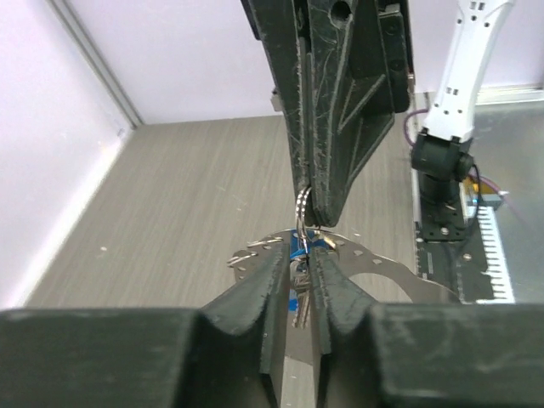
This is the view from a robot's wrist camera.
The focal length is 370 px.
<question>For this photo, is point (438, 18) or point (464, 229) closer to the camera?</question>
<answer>Point (464, 229).</answer>
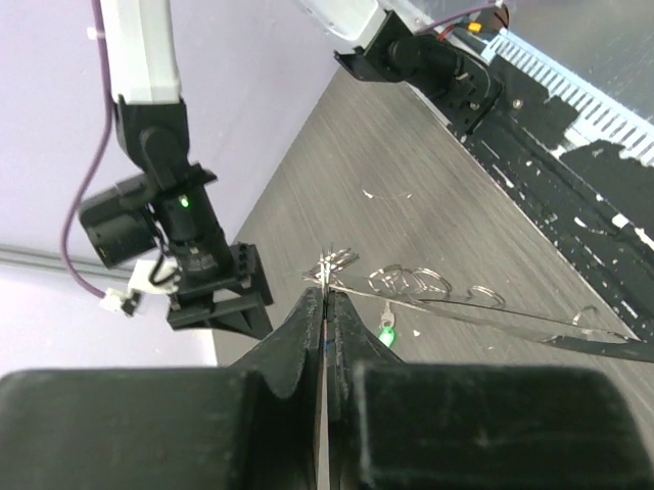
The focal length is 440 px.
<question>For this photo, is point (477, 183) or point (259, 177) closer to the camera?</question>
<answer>Point (477, 183).</answer>
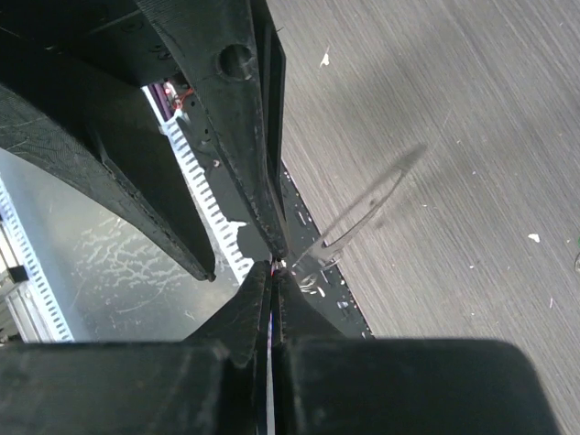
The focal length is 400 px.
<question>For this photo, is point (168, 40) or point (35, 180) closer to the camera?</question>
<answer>Point (168, 40).</answer>
